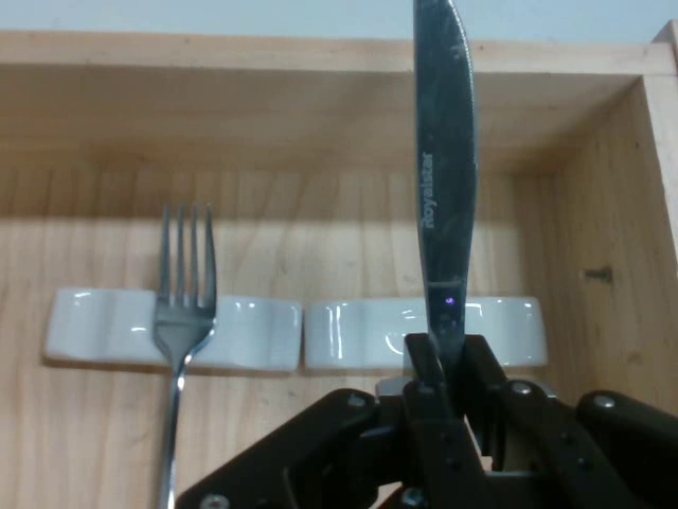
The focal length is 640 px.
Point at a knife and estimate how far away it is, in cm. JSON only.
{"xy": [443, 73], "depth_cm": 16.2}
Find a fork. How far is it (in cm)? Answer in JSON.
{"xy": [184, 317], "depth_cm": 29.3}
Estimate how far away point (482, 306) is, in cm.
30.8
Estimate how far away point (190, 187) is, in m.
0.330
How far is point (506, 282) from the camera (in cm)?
32.3
